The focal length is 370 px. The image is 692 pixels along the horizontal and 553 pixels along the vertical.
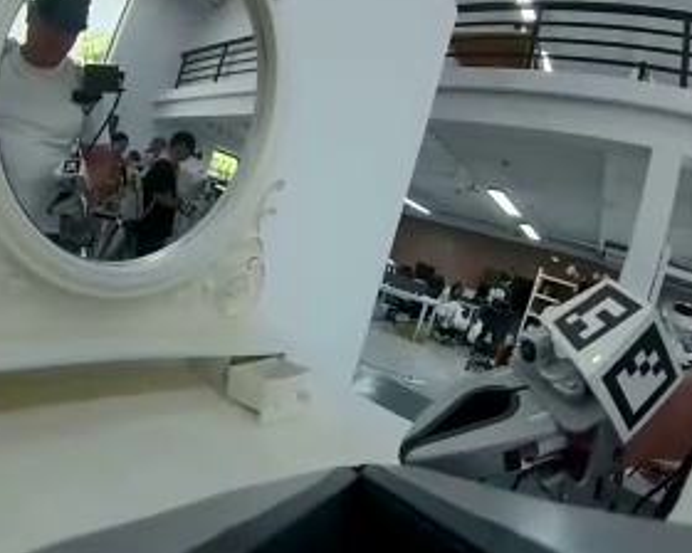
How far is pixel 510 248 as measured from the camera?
6064mm

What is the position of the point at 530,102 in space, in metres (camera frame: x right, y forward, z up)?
(1.905, 3.481, 1.830)

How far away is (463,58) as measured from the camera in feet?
13.422

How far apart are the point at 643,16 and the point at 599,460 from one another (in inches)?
188.53

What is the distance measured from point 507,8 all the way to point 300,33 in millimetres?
4205

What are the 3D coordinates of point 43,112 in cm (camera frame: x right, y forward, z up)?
(-44.3, 43.7, 24.7)

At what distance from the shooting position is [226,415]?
2.044 ft

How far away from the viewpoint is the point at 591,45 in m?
3.374

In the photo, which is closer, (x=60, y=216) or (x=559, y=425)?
(x=559, y=425)

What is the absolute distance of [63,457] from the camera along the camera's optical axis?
37.1cm

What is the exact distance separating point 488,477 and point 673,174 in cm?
375.3

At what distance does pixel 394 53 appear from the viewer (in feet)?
3.667

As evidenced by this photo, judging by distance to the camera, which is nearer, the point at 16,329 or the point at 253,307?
the point at 16,329

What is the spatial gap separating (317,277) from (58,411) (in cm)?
75.8

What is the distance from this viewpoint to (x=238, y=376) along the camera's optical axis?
2.246ft

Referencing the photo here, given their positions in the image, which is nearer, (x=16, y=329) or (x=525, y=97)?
(x=16, y=329)

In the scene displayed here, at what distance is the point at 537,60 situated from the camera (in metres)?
3.659

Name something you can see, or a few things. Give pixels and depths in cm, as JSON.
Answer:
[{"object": "drawer", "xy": [265, 386], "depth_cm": 63.9}]
